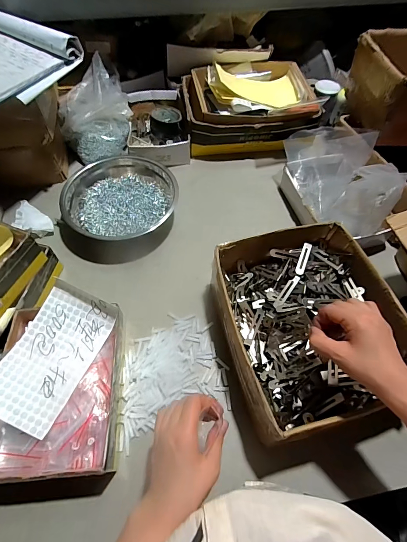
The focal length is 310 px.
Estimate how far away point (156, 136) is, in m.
0.810
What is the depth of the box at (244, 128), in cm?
84.1
